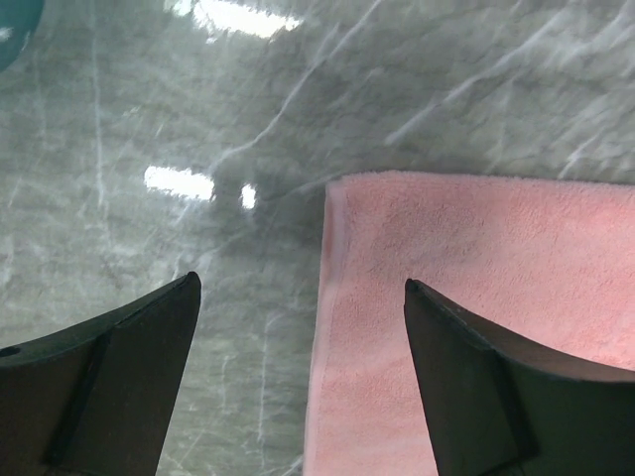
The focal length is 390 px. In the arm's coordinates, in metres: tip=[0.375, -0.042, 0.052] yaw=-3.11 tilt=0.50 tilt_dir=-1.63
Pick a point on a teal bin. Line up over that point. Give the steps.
Teal bin: at (16, 29)
Spot straight below the gripper: (300, 245)
Gap right in the image: about -0.104 m
Gap up in the image: about 0.090 m
Image right, in the arm's axes = (cos(yaw), sin(yaw)) = (cos(-3.11), sin(-3.11)) = (-1.000, -0.032)
Image up, in the arm's axes = (-sin(yaw), cos(yaw)) = (0.032, -1.000)
Move = gap right * image right + gap up * image up = -0.104 * (-1.000, -0.032) + 0.090 * (0.032, -1.000) = (0.107, -0.087) m
New position = tip + move = (0.375, -0.042) + (0.107, -0.087) = (0.482, -0.129) m
Distance to move = sqrt(0.107^2 + (-0.087)^2) = 0.138 m
Lined up before moving (within 0.02 m)? 0.138 >= 0.02, so no
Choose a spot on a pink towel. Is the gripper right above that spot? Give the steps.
Pink towel: at (534, 255)
Spot straight below the gripper: (300, 245)
Gap right in the image: about 0.115 m
Gap up in the image: about -0.005 m
Image right, in the arm's axes = (cos(yaw), sin(yaw)) = (cos(-3.11), sin(-3.11)) = (-1.000, -0.032)
Image up, in the arm's axes = (-sin(yaw), cos(yaw)) = (0.032, -1.000)
Move = gap right * image right + gap up * image up = 0.115 * (-1.000, -0.032) + (-0.005) * (0.032, -1.000) = (-0.115, 0.001) m
New position = tip + move = (0.375, -0.042) + (-0.115, 0.001) = (0.260, -0.041) m
Distance to move = sqrt((-0.115)^2 + 0.001^2) = 0.115 m
Lined up (within 0.02 m)? 0.115 >= 0.02, so no
